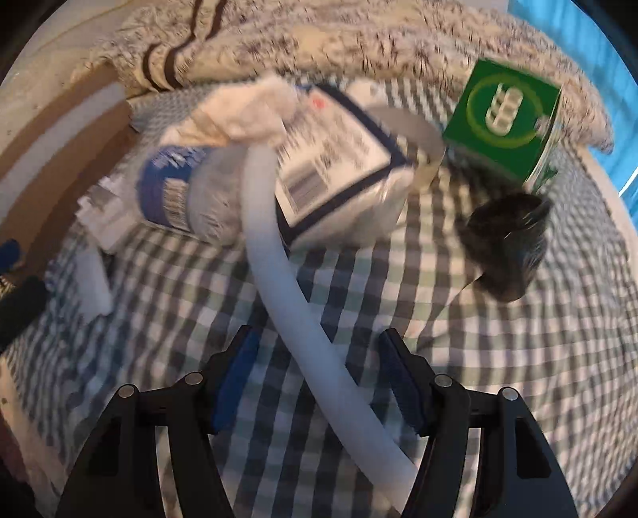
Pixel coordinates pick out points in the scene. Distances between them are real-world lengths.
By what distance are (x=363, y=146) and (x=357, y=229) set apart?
1.83 inches

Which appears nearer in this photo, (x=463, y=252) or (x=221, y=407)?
(x=221, y=407)

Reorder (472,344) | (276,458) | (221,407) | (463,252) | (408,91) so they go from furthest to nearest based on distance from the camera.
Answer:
(408,91) > (463,252) > (472,344) > (276,458) > (221,407)

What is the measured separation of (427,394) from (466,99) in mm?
191

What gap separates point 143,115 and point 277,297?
46.5cm

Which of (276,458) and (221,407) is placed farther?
(276,458)

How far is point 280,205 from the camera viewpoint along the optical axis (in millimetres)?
135

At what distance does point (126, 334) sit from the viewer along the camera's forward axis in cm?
11.7

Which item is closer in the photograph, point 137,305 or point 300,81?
point 137,305

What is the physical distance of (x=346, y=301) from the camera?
0.414 feet

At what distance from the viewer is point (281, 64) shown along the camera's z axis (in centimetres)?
28.8

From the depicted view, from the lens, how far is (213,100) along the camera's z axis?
11.8cm

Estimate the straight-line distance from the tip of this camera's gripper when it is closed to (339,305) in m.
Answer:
0.020

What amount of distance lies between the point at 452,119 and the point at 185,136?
0.621 ft

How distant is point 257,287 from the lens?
12.2 centimetres

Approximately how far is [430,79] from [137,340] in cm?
45.8

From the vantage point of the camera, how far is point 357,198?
0.119 metres

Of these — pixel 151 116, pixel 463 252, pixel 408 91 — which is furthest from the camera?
pixel 151 116

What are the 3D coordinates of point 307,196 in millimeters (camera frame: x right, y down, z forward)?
(-6, -38, 129)

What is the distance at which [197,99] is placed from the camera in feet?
0.978

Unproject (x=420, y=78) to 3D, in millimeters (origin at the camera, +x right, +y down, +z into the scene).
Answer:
(155, -288, 267)

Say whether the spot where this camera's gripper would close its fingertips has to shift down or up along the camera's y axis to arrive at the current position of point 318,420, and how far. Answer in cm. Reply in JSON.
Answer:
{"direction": "down", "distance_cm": 3.5}

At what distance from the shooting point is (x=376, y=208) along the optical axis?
0.123 metres

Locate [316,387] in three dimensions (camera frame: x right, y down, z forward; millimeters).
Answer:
(-1, 52, 98)

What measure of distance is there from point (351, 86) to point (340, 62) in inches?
6.29

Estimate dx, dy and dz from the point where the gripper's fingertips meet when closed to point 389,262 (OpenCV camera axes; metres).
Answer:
(0.039, -0.039, 0.006)

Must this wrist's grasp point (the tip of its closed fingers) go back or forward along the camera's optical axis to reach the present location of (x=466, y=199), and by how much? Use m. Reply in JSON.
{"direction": "forward", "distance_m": 0.032}
